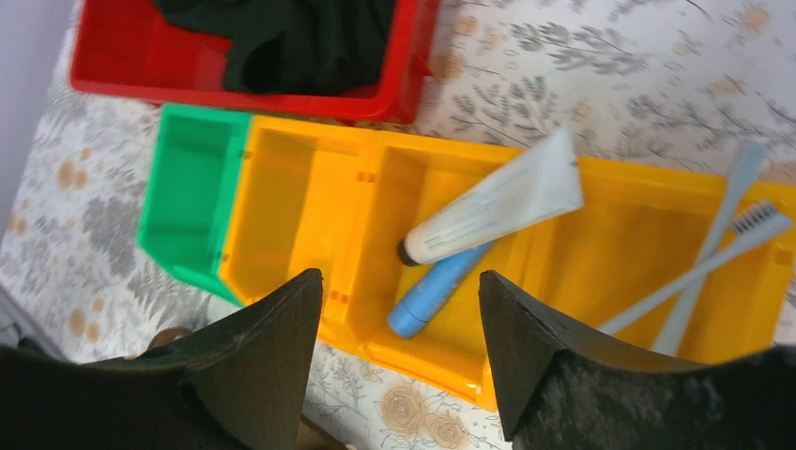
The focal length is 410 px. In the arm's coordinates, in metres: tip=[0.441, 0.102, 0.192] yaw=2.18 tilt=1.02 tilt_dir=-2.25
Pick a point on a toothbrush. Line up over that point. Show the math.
Toothbrush: pixel (764, 222)
Where the gripper would land: (502, 270)
Error right in the image ~ 0.141 m
Error up in the image ~ 0.025 m
Image right, in the arm's axes = (cos(yaw), sin(yaw)) = (cos(2.18), sin(2.18)) = (-0.572, 0.820)
Image up, in the arm's axes = (-sin(yaw), cos(yaw)) = (-0.820, -0.572)
Move = error right * image right + error up * image up = 0.141 * (-0.572, 0.820) + 0.025 * (-0.820, -0.572) = (-0.101, 0.101) m
Goal = tip + move = (0.441, 0.102) + (-0.101, 0.101) = (0.340, 0.203) m
Distance to move = sqrt((-0.101)**2 + 0.101**2) = 0.143 m
Lined up already (within 0.02 m)? 0.143 >= 0.02, so no
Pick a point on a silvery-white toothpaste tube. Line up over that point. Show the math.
Silvery-white toothpaste tube: pixel (528, 191)
Where the gripper would land: (502, 270)
Error right in the image ~ 0.035 m
Error up in the image ~ 0.044 m
Image right, in the arm's axes = (cos(yaw), sin(yaw)) = (cos(2.18), sin(2.18)) = (-0.572, 0.820)
Image up, in the arm's axes = (-sin(yaw), cos(yaw)) = (-0.820, -0.572)
Move = error right * image right + error up * image up = 0.035 * (-0.572, 0.820) + 0.044 * (-0.820, -0.572) = (-0.056, 0.004) m
Goal = tip + move = (0.441, 0.102) + (-0.056, 0.004) = (0.385, 0.106) m
Distance to move = sqrt((-0.056)**2 + 0.004**2) = 0.056 m
Lined up already (within 0.02 m)? 0.056 >= 0.02, so no
